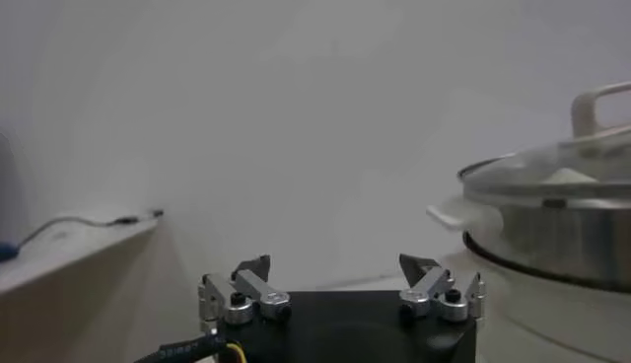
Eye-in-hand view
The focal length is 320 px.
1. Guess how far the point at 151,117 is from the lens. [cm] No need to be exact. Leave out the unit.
63
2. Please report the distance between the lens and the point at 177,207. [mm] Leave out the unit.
643
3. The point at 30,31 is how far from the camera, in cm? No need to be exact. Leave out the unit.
61
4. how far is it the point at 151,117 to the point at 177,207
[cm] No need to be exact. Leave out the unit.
18
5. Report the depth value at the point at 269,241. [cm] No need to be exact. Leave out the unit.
65
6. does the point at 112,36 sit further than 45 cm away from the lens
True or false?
True.
